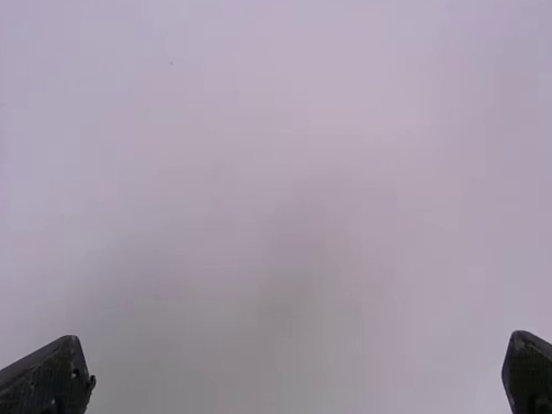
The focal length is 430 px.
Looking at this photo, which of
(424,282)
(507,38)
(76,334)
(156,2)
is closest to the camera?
(76,334)

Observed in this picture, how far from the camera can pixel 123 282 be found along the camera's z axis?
0.177 m

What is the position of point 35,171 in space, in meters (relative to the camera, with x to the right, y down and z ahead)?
(-0.095, -0.014, 0.172)

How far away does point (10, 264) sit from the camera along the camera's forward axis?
166mm

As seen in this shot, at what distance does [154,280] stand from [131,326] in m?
0.020

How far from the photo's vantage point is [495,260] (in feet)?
0.770

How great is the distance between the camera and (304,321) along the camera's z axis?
19.8 centimetres

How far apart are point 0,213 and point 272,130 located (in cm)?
11.7

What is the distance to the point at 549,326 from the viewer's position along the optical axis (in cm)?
24.1

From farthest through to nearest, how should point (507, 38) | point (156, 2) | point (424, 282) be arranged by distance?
point (507, 38), point (424, 282), point (156, 2)

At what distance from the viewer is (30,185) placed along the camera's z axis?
0.171 metres

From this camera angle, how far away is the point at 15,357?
0.163 metres

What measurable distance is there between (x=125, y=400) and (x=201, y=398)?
3.0 cm

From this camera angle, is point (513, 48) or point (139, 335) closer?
point (139, 335)

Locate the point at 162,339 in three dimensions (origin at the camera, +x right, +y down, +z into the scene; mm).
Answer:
(-46, 55, 179)

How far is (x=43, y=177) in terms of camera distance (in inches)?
6.81

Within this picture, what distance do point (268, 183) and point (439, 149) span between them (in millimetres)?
101

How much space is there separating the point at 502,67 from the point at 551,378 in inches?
9.04

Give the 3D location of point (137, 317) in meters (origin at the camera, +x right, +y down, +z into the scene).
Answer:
(-0.056, 0.045, 0.177)

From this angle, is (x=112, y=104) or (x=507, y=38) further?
(x=507, y=38)

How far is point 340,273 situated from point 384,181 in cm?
5.3

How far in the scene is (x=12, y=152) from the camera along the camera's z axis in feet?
0.560

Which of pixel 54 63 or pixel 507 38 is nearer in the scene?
pixel 54 63
